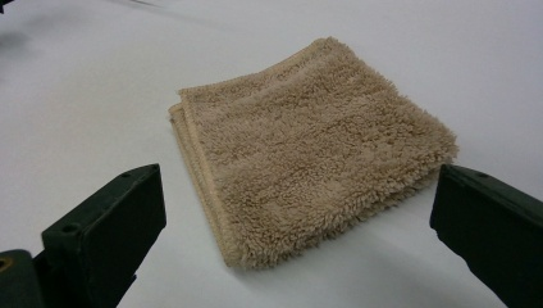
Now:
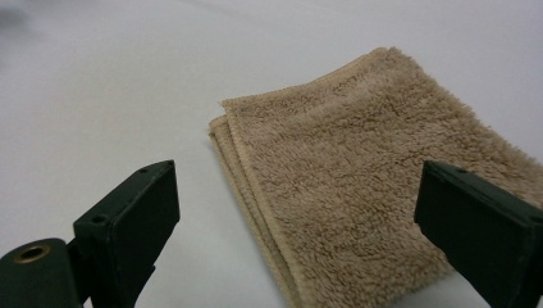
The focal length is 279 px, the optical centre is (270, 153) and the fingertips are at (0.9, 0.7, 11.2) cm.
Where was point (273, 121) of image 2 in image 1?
[223, 104]
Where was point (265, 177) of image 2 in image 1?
[209, 148]
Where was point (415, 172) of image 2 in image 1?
[337, 137]
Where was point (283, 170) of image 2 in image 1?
[225, 141]
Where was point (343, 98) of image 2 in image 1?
[284, 81]
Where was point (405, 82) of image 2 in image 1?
[335, 64]
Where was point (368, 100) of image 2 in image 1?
[302, 81]
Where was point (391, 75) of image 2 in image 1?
[325, 59]
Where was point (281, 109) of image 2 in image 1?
[230, 95]
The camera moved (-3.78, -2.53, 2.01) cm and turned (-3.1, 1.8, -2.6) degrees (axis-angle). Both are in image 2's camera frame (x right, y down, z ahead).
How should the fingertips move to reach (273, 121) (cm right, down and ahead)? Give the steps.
Same point in image 1: (223, 104)
Lens distortion: small
Without the rotation = (223, 104) rotated by (3.1, -1.8, 2.6) degrees = (216, 86)
Shift in x = 216 − 273 = -57 px
Pixels from centre = 216 − 270 = -54 px
Depth = (focal length × move right − pixels from centre × move ahead) ÷ shift = (279 × (-3.78) − (-54) × 2.01) ÷ (-57) = (-1054.62 − (-108.54)) ÷ (-57) = -946.08 ÷ (-57) = 16.6 cm
Right of the camera = (x − centre x) × depth ÷ focal length = (273 − 270) × 16.6 ÷ 279 = 0.2 cm
Down from the camera = (y − centre y) × depth ÷ focal length = (121 − 153) × 16.6 ÷ 279 = -1.9 cm
Offset = (right, down, depth) − fingertips = (0.2, -1.9, 16.6) − (0.9, 0.7, 11.2) = (-0.7, -2.6, 5.4) cm
If I closed now, would that point be between the fingertips? no
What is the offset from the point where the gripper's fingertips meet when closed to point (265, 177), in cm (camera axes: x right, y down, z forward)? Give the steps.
Same point in image 1: (209, 148)
Lens distortion: small
Without the rotation = (209, 148) rotated by (3.1, -1.8, 2.6) degrees = (200, 130)
Shift in x = 200 − 265 = -65 px
Pixels from centre = 200 − 270 = -70 px
Depth = (focal length × move right − pixels from centre × move ahead) ÷ shift = (279 × (-3.78) − (-70) × 2.01) ÷ (-65) = (-1054.62 − (-140.7)) ÷ (-65) = -913.92 ÷ (-65) = 14.1 cm
Right of the camera = (x − centre x) × depth ÷ focal length = (265 − 270) × 14.1 ÷ 279 = -0.3 cm
Down from the camera = (y − centre y) × depth ÷ focal length = (177 − 153) × 14.1 ÷ 279 = 1.2 cm
Offset = (right, down, depth) − fingertips = (-0.3, 1.2, 14.1) − (0.9, 0.7, 11.2) = (-1.2, 0.5, 2.9) cm
If I closed now, would that point be between the fingertips? no
